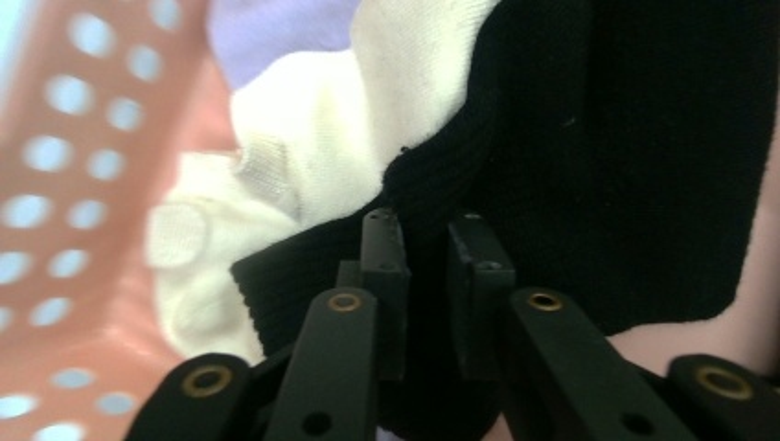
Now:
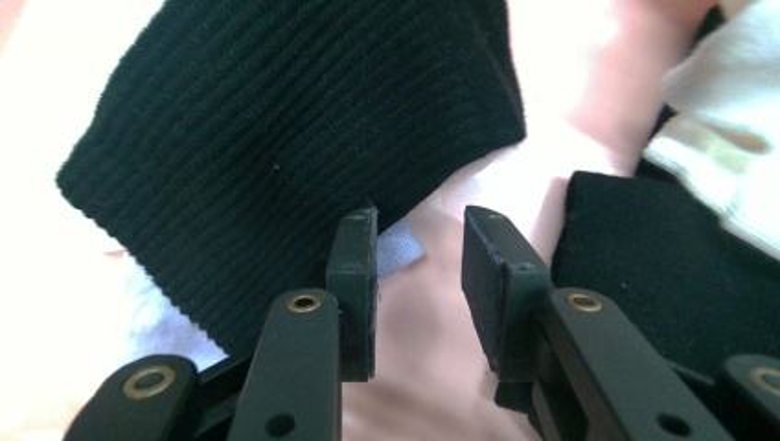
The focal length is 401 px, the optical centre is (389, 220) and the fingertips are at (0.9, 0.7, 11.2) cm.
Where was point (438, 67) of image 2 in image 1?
[713, 91]
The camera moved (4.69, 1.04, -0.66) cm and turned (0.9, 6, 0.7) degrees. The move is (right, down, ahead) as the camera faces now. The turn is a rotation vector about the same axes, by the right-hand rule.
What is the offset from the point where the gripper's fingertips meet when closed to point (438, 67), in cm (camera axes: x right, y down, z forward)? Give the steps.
Same point in image 1: (713, 91)
Lens distortion: small
With the camera's turn undone = (713, 91) rotated by (-0.9, -6, -0.7) degrees = (646, 104)
Shift in x = 646 - 438 = 208 px
Pixels from centre = 646 - 389 = 257 px
Depth = (focal length * move right - pixels from centre * move ahead) / shift = (401 * 4.69 - 257 * (-0.66)) / 208 = (1880.69 - (-169.62)) / 208 = 2050.31 / 208 = 9.9 cm
Right of the camera = (x - centre x) * depth / focal length = (438 - 389) * 9.9 / 401 = 1.2 cm
Down from the camera = (y - centre y) * depth / focal length = (67 - 220) * 9.9 / 401 = -3.8 cm
Offset = (right, down, depth) - fingertips = (1.2, -3.8, 9.9) - (0.9, 0.7, 11.2) = (0.3, -4.5, -1.3) cm
Between the fingers? no
